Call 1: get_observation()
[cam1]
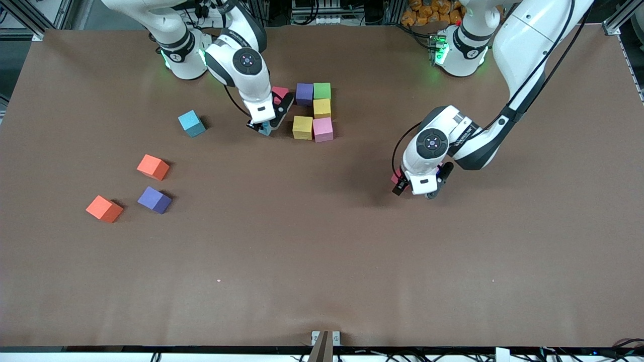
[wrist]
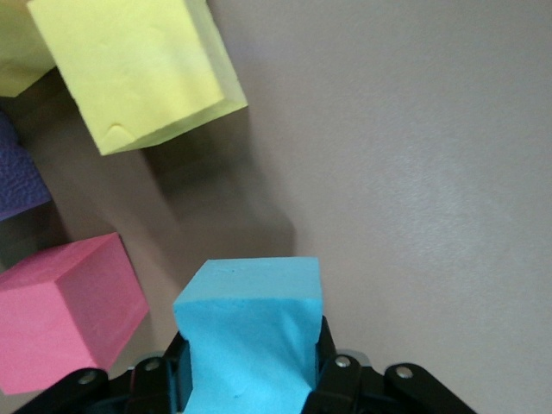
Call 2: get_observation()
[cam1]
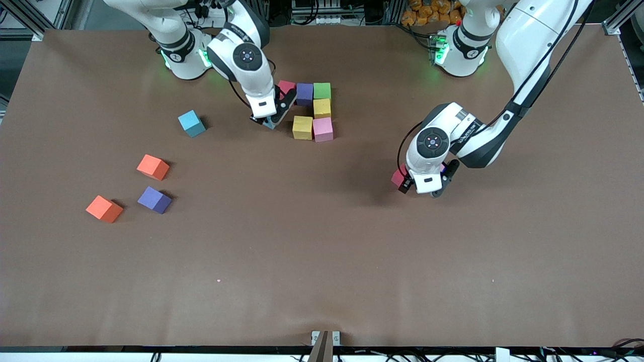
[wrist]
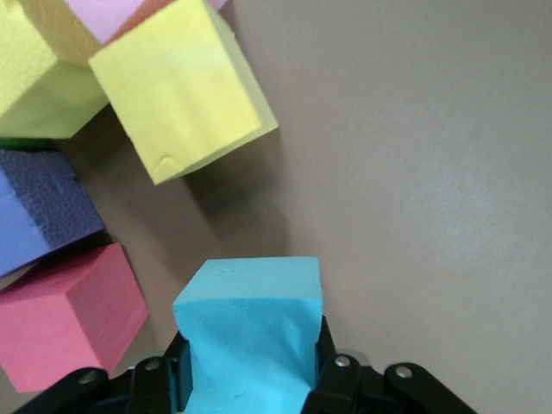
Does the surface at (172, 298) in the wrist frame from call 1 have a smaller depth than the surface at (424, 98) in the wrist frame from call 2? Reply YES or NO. NO
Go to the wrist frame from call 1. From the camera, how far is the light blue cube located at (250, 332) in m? 0.129
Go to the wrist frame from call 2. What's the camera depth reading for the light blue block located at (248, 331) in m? 0.128
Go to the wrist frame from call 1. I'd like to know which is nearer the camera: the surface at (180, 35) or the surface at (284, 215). surface at (180, 35)
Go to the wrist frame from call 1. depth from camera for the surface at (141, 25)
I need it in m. 0.127
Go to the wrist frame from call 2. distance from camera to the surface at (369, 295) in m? 0.219
